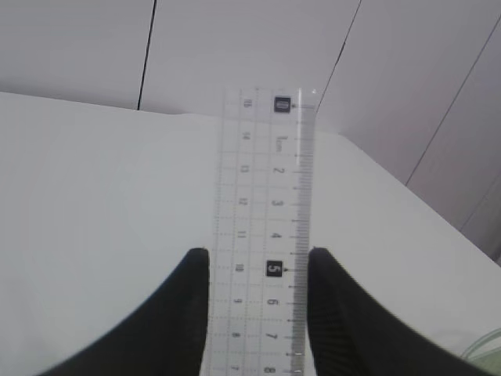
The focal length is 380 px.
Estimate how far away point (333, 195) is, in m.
0.649
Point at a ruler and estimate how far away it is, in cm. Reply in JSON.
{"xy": [256, 330], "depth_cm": 12.0}
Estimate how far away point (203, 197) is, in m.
0.528
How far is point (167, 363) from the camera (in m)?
0.067
